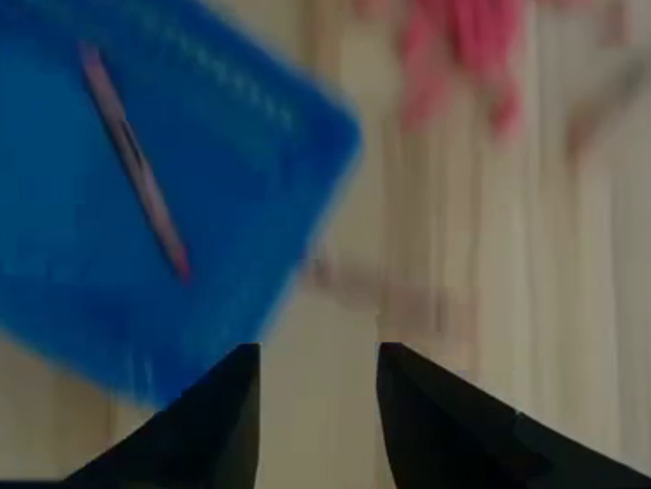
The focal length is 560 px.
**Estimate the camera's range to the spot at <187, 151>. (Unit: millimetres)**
220 millimetres

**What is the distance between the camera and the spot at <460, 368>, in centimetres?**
26.4 centimetres

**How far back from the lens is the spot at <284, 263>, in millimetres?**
177 millimetres

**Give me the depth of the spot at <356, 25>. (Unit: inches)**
10.4 inches

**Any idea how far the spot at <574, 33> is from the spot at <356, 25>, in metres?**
0.132 metres

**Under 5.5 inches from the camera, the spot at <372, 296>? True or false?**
false

